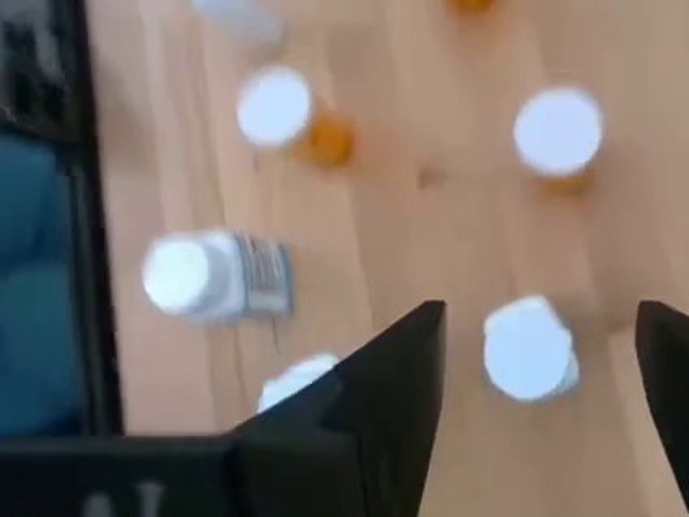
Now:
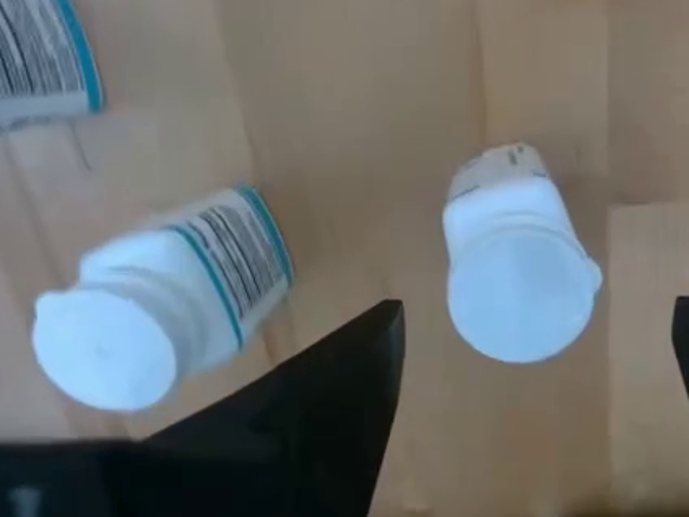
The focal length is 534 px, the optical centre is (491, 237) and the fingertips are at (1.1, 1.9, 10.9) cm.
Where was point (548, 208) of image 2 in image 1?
[540, 308]
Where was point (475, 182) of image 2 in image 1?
[503, 309]
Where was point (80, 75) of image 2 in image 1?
[285, 291]
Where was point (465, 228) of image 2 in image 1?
[495, 324]
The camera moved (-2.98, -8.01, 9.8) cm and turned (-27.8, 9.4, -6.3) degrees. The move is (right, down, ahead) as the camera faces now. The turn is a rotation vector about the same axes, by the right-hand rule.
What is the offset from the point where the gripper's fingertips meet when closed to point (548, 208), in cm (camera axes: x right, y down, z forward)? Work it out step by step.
In image 1: (540, 308)
Lens distortion: small
With the camera's turn undone = (540, 308) rotated by (27.8, -9.4, 6.3) degrees = (457, 41)
Shift in y = 41 − 208 = -167 px
Pixels from centre = 41 − 237 = -196 px
Depth = (focal length × move down − pixels from centre × move ahead) / shift = (534 × (-8.01) − (-196) × 9.8) / (-167) = (-4277.34 − (-1920.8)) / (-167) = -2356.54 / (-167) = 14.1 cm
Right of the camera = (x − centre x) × depth / focal length = (548 − 491) × 14.1 / 534 = 1.5 cm
Down from the camera = (y − centre y) × depth / focal length = (208 − 237) × 14.1 / 534 = -0.8 cm
From the fingertips = (right, down, depth) − fingertips = (1.5, -0.8, 14.1) − (1.1, 1.9, 10.9) = (0.4, -2.7, 3.2) cm
Between the fingers? no
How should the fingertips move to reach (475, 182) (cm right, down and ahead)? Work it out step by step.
In image 1: (503, 309)
Lens distortion: small
With the camera's turn undone = (503, 309) rotated by (27.8, -9.4, 6.3) degrees = (418, 36)
Shift in y = 36 − 182 = -146 px
Pixels from centre = 36 − 237 = -201 px
Depth = (focal length × move down − pixels from centre × move ahead) / shift = (534 × (-8.01) − (-201) × 9.8) / (-146) = (-4277.34 − (-1969.8)) / (-146) = -2307.54 / (-146) = 15.8 cm
Right of the camera = (x − centre x) × depth / focal length = (475 − 491) × 15.8 / 534 = -0.5 cm
Down from the camera = (y − centre y) × depth / focal length = (182 − 237) × 15.8 / 534 = -1.6 cm
From the fingertips = (right, down, depth) − fingertips = (-0.5, -1.6, 15.8) − (1.1, 1.9, 10.9) = (-1.6, -3.5, 4.9) cm
Between the fingers? no
